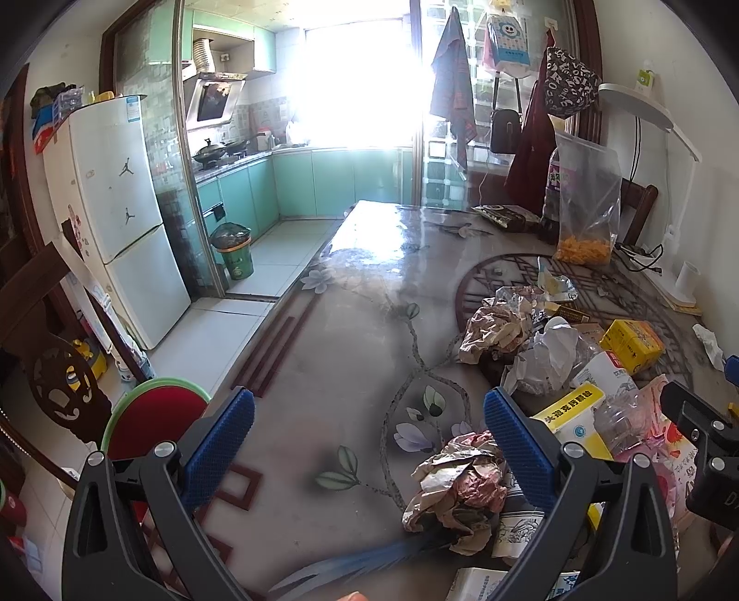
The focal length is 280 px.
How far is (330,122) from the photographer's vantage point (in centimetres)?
248.4

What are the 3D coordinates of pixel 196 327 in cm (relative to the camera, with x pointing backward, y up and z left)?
(-148.4, -9.4, 105.1)

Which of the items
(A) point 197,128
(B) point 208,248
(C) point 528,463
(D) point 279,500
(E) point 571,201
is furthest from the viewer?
(A) point 197,128

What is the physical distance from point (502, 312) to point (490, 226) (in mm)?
412

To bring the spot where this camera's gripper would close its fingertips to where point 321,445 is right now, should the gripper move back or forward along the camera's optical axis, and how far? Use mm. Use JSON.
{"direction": "forward", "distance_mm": 83}

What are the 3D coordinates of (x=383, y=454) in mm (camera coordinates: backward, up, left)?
(-207, -114, -10)

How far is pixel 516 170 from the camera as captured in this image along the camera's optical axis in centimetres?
88.0

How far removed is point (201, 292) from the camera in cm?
172.6

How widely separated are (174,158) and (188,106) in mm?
904

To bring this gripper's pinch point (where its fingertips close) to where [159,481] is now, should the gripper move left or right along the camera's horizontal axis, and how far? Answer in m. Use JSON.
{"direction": "left", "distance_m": 0.054}

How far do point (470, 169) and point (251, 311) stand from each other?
4.535 feet

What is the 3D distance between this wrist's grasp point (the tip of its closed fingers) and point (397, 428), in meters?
0.12

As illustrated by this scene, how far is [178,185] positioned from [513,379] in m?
1.82

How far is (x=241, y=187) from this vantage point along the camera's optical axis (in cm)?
203.3

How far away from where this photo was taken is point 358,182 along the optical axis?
2436 mm

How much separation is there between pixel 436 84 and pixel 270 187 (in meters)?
2.11

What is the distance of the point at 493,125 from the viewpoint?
0.84 m

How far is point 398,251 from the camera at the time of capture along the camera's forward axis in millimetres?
483

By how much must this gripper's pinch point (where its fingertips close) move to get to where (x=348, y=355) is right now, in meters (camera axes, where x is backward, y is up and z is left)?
(-0.165, -0.012, 0.023)

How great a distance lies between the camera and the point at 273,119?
8.331 ft

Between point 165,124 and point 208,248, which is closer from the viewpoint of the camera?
point 165,124

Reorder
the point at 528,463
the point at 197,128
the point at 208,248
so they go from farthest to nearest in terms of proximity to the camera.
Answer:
the point at 197,128, the point at 208,248, the point at 528,463

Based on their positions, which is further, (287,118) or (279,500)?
(287,118)

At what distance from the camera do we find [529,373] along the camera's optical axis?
22.1 cm

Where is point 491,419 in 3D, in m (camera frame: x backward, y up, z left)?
(-0.102, -0.044, -0.049)

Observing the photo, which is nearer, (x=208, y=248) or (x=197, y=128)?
(x=208, y=248)

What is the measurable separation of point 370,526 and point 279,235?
2630 mm
